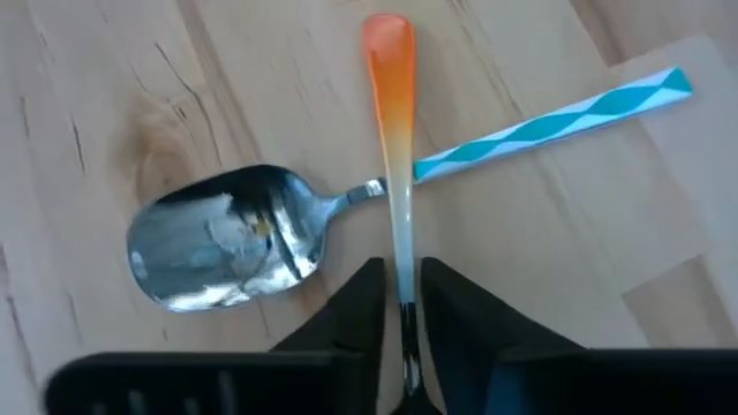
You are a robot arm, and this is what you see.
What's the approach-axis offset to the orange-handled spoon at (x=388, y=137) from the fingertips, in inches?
0.3 in
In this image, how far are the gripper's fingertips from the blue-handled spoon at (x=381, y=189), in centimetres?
2.7 cm
